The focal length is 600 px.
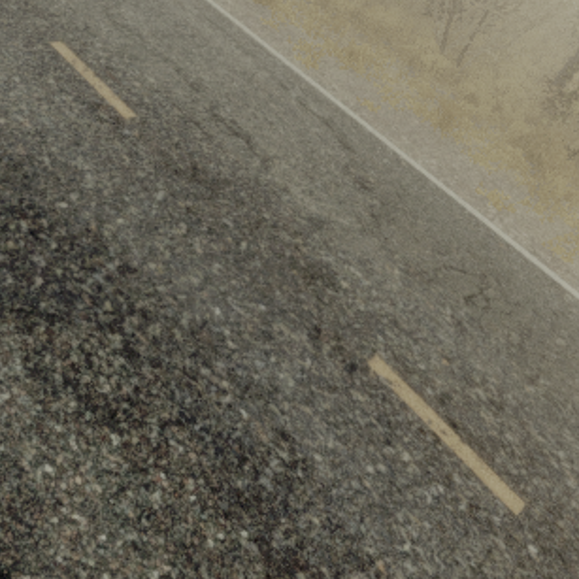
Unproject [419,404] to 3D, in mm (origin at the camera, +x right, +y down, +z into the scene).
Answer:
(1208, 1034, 5840)

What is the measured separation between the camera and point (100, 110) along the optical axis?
7076 mm

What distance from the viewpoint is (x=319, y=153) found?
8151 mm

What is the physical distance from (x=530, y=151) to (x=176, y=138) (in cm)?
667

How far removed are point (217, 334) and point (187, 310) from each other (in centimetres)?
37

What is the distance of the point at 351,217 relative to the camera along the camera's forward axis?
7.40 m

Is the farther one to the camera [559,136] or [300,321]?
[559,136]

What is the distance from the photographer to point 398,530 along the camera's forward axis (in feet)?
16.3

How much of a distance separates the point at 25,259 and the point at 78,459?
1.94m

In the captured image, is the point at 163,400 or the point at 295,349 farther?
the point at 295,349

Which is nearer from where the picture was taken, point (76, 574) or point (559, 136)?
point (76, 574)

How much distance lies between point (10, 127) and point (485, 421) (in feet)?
19.0

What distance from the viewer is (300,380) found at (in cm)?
556

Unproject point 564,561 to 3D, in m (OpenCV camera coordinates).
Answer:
(2.25, 2.18, 5.31)

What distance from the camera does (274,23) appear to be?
11.1 m

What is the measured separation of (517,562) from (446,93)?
891 cm

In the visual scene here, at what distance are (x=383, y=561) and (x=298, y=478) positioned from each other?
0.84 metres

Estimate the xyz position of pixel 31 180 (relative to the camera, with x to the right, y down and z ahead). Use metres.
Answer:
(-2.64, -1.14, 6.00)

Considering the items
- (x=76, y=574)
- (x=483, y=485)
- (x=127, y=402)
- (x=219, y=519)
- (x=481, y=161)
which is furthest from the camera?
(x=481, y=161)

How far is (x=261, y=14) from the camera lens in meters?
11.1

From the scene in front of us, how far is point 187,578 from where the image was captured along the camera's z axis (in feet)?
14.0

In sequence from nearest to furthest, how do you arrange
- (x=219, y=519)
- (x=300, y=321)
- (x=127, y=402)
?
(x=219, y=519), (x=127, y=402), (x=300, y=321)

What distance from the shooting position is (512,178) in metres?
10.1
